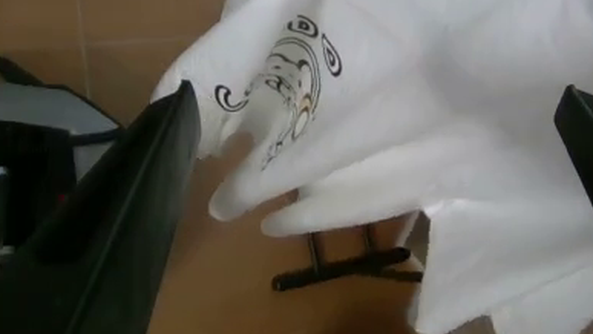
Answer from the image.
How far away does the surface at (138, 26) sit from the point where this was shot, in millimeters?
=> Its depth is about 1351 mm.
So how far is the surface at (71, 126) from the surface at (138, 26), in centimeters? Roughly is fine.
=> Around 41 cm.
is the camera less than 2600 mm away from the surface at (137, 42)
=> Yes.
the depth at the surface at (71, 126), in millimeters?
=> Maybe 1073 mm.
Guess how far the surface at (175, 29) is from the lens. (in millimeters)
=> Roughly 1378 mm from the viewpoint.
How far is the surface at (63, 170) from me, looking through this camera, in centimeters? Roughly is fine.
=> It's about 107 cm away.
